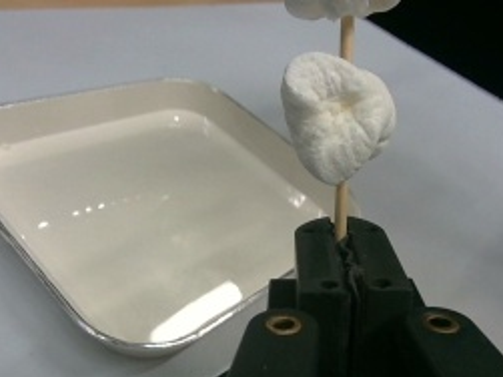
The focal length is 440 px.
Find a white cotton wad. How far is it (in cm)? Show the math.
Location: (337, 99)
Edges: (287, 67), (374, 155)
Apparent size = sqrt((374 - 287)**2 + (155 - 67)**2) = 124 px
Physical size ~ 3.0 cm
Depth = focal length * physical size / apparent size = 440 * 3.0 / 124 = 10.6 cm
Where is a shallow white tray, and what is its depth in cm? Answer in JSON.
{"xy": [145, 193], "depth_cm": 21.5}
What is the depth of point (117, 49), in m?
0.308
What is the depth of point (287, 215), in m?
0.234
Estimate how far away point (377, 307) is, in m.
0.079
